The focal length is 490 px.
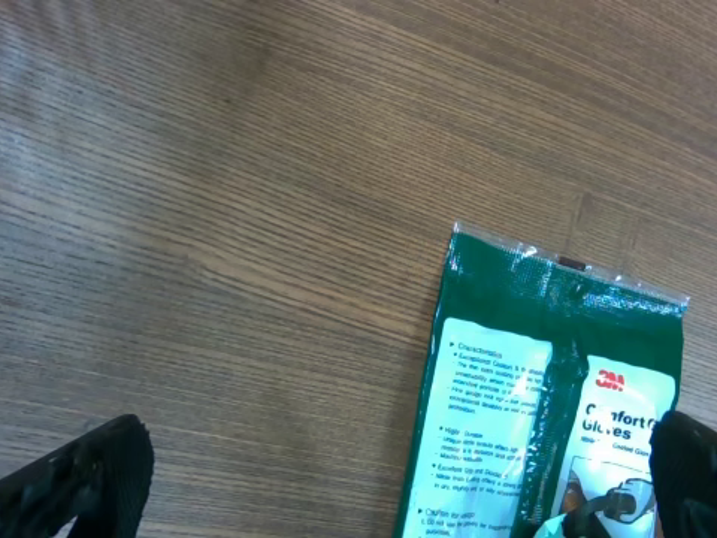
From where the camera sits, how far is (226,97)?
208 millimetres

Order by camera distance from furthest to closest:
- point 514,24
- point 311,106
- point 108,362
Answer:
point 514,24 > point 311,106 > point 108,362

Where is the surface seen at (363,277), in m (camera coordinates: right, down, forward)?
(0.003, 0.004, 0.213)

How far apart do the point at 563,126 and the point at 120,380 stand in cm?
23.1

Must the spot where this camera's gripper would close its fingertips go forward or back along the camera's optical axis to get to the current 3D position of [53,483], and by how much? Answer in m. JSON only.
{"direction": "back", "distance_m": 0.023}

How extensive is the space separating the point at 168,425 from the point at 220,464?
0.025 m

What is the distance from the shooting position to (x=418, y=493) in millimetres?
196

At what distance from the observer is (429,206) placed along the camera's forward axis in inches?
8.72

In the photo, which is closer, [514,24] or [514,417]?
[514,417]

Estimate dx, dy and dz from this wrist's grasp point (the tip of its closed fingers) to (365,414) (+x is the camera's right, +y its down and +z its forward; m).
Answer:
(-0.005, 0.028, 0.114)

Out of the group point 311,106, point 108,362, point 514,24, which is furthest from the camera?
point 514,24

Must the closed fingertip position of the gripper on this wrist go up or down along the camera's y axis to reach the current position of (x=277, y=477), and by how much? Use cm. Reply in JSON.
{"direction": "down", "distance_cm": 5.1}

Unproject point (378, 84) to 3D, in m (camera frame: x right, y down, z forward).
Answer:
(0.010, -0.084, 0.221)

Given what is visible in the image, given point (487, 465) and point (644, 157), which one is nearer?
point (487, 465)

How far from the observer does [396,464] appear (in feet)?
0.688

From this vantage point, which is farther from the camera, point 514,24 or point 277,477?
point 514,24

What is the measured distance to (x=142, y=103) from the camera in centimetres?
20.2

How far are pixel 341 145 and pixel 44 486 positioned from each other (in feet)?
0.564

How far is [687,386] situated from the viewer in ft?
0.792

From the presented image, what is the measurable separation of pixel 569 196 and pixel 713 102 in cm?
11.6

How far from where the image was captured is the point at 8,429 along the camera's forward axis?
18.5 cm

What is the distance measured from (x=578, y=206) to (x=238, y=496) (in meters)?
0.205

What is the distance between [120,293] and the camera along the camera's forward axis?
19.5 centimetres

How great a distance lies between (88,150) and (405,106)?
132mm

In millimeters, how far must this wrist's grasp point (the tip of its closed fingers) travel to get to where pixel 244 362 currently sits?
120

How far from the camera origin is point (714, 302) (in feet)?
0.816

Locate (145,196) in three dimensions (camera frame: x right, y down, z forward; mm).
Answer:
(-83, -29, 200)
